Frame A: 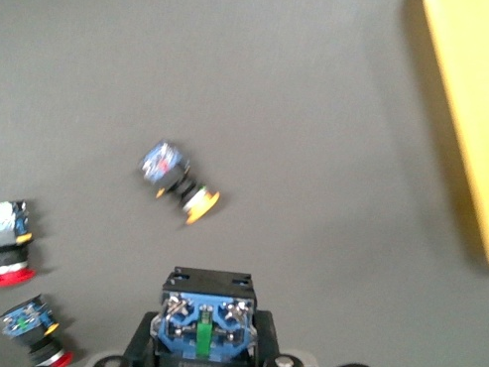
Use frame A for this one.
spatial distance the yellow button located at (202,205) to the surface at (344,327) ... 21.5 centimetres
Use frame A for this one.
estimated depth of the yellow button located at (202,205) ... 36.8 centimetres
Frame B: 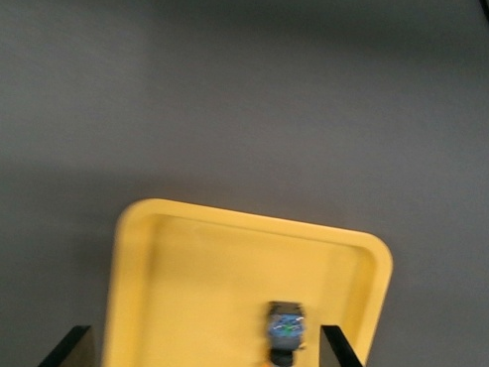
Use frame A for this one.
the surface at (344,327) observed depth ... 42.6 centimetres
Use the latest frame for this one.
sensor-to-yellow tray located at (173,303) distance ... 40.0 centimetres
